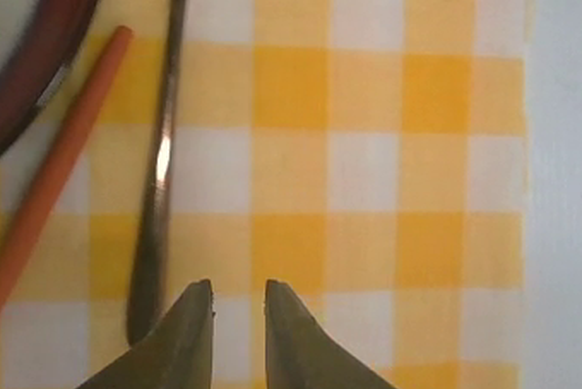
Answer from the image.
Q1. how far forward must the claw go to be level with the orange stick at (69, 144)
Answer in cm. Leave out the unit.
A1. 5.3

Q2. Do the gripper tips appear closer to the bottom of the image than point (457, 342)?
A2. no

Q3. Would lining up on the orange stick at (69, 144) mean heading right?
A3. no

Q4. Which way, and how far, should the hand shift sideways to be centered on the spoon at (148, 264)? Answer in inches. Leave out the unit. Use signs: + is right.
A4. -1.0

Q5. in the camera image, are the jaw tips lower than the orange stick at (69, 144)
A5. yes

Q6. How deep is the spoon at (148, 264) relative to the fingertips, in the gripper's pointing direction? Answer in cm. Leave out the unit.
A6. 3.4

